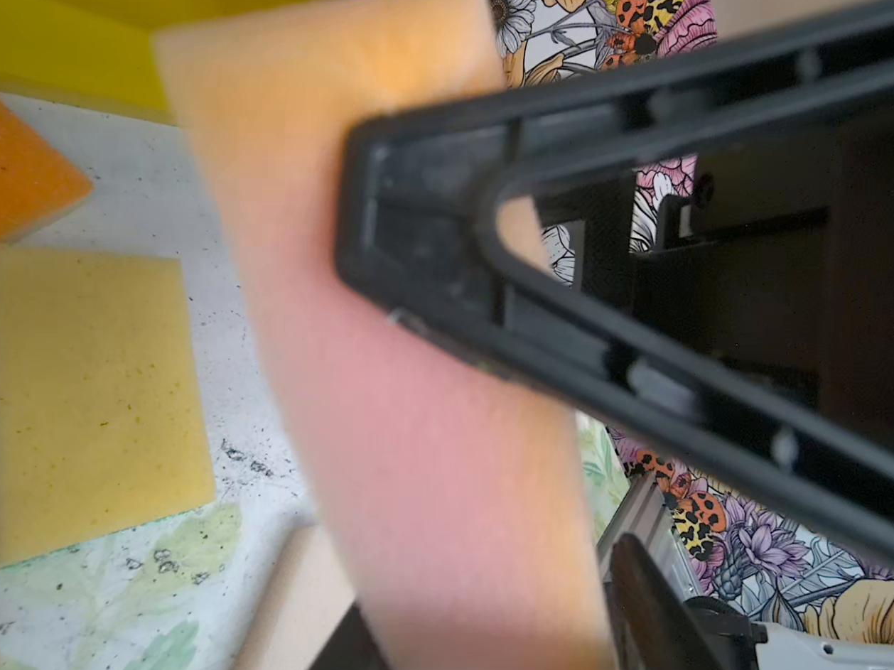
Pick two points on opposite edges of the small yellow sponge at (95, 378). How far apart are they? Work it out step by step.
Actual size ≈ 11.4 cm
Edge pixels: (90, 252), (102, 534)
Size in the image = sqrt((102 - 90)^2 + (534 - 252)^2) = 282 px
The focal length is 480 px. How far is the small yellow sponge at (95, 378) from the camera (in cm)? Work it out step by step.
Distance from the camera = focal length * actual size / size in the image = 480 * 11.4 / 282 = 19.4 cm
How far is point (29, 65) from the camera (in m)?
0.24
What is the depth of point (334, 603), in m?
0.24
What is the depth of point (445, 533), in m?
0.07
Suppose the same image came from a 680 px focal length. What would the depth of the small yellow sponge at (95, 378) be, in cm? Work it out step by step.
Distance from the camera = focal length * actual size / size in the image = 680 * 11.4 / 282 = 27.5 cm
